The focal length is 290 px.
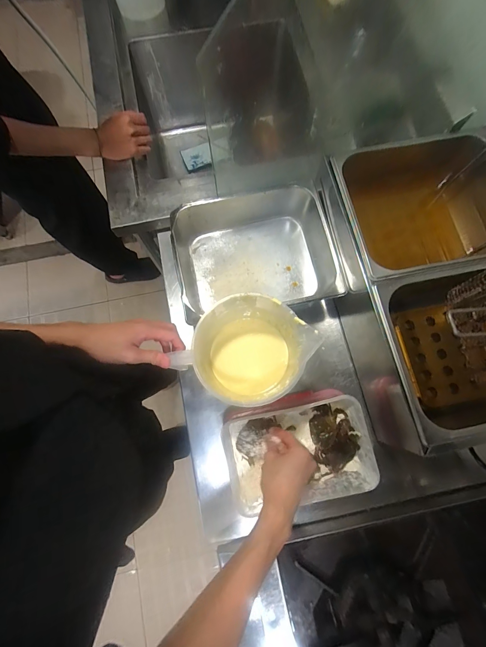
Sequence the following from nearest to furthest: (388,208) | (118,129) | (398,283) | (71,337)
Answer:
(71,337), (398,283), (118,129), (388,208)

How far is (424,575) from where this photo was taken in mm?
515

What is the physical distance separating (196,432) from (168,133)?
1.048 m

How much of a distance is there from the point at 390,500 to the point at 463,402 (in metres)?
0.235

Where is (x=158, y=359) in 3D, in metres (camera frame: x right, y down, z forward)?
(-0.124, 0.053, 0.433)

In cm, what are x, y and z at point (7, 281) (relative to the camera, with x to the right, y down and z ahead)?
(-119.6, -21.2, 149.4)

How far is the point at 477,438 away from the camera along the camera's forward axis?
43.9 centimetres

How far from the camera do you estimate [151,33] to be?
2.721ft

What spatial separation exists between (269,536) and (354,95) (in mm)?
845

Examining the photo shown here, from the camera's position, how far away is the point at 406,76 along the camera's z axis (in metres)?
0.696

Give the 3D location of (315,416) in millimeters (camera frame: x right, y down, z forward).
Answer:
(145, 186, 587)

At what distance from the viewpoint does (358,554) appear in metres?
0.507

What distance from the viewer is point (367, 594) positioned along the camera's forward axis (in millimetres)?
497

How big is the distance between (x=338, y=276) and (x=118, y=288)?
48.27 inches

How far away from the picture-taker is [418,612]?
19.85 inches

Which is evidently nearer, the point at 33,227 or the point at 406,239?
the point at 406,239

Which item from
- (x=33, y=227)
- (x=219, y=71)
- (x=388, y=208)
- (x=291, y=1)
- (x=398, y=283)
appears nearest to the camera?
(x=398, y=283)

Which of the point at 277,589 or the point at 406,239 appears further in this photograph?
the point at 406,239

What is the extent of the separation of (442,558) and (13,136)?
1.103 metres

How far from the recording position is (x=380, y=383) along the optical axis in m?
0.621

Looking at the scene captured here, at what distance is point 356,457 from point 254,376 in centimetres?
26.9

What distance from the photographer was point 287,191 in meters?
0.627

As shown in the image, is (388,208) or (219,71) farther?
(219,71)
